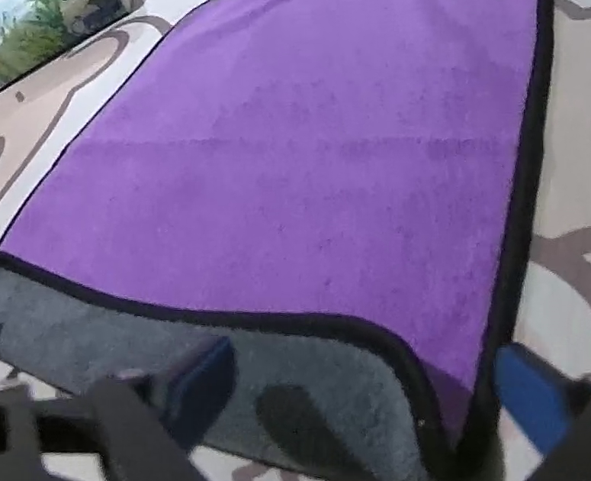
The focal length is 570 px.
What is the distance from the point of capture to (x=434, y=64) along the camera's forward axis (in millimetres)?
278

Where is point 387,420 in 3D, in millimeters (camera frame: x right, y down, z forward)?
(25, 51, 153)

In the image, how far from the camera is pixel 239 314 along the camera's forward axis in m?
0.21

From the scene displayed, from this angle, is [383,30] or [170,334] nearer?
[170,334]

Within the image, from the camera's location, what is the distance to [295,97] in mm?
302

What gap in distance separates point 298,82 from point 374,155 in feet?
0.28

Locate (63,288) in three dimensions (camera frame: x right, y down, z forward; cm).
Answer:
(-11.3, 2.4, 25.8)

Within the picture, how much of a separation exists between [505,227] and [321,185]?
8.6 cm

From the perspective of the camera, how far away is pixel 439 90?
26.2cm

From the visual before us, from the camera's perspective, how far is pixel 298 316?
0.19m

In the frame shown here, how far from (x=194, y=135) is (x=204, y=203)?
0.06m

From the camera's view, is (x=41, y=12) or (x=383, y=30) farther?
(x=41, y=12)

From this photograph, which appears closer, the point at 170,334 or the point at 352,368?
the point at 352,368

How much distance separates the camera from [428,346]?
0.18m

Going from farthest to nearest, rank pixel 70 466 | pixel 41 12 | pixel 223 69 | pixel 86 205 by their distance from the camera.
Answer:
pixel 41 12 > pixel 223 69 > pixel 86 205 > pixel 70 466

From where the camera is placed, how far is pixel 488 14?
0.29 meters

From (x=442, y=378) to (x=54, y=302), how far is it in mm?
181

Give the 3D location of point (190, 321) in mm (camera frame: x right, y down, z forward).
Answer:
(-41, 31, 216)

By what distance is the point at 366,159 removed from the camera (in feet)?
0.82

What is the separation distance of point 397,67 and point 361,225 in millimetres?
108

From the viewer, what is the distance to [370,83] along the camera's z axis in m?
0.29

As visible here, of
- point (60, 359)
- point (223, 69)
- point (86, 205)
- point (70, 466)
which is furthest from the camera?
point (223, 69)
